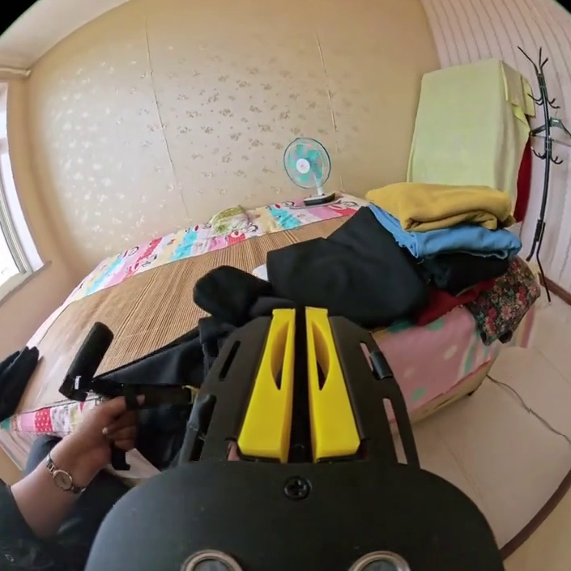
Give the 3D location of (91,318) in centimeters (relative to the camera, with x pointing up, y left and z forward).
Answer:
(-11.3, 83.4, 76.1)

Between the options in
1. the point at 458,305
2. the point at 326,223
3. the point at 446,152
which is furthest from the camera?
the point at 446,152

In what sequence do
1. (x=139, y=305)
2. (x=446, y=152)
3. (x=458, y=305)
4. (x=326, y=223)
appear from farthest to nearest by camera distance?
(x=446, y=152), (x=326, y=223), (x=139, y=305), (x=458, y=305)

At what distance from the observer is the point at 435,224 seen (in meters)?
0.33

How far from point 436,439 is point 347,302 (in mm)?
817

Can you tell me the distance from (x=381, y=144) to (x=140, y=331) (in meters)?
2.20

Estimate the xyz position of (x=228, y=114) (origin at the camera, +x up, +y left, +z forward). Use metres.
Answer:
(1.292, 0.430, 1.426)

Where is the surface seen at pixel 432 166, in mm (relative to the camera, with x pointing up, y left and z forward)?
(1140, -1327, 1679)

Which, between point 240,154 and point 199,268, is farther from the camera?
point 240,154

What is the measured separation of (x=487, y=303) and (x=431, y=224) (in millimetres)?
287

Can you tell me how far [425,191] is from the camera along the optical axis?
36.6 cm

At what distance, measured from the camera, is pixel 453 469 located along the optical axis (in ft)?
1.77

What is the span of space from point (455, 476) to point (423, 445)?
19.9 centimetres

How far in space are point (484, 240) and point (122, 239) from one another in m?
2.18

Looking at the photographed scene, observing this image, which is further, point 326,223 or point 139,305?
point 326,223

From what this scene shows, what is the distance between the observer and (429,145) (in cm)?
163.6

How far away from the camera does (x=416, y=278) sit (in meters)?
0.39

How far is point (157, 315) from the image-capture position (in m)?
0.66

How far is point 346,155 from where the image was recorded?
1716 mm

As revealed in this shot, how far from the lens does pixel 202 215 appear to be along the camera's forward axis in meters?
1.70

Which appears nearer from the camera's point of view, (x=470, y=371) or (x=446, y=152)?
(x=470, y=371)

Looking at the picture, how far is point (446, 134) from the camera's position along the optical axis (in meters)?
1.44

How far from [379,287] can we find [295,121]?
5.619 feet
